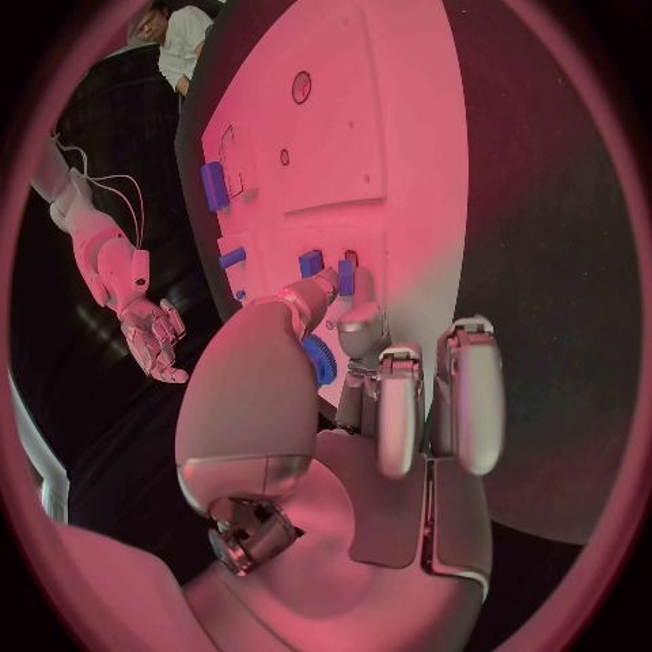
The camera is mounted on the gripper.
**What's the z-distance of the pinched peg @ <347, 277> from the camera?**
13.6cm

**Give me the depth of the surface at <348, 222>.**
13.7cm

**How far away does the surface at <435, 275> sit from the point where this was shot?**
11.2cm

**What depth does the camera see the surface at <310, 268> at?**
15.2cm

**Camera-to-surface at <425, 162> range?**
8.3cm

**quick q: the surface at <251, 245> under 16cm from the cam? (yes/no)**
no

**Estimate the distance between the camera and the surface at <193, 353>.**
112.9cm

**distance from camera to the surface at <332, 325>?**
19.7cm

